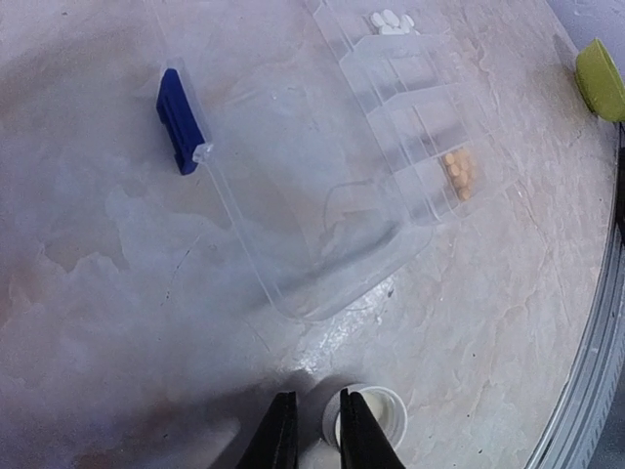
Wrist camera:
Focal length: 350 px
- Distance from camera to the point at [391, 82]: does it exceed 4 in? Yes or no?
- yes
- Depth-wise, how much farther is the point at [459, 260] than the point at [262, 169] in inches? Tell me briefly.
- Roughly 1.3 in farther from the camera.
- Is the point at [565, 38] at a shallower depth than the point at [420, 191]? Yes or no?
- no
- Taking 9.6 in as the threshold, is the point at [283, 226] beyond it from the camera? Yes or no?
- no
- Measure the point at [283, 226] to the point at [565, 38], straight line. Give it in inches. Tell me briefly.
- About 20.2 in.
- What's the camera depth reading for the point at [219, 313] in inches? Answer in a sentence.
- It's roughly 3.7 in from the lens.
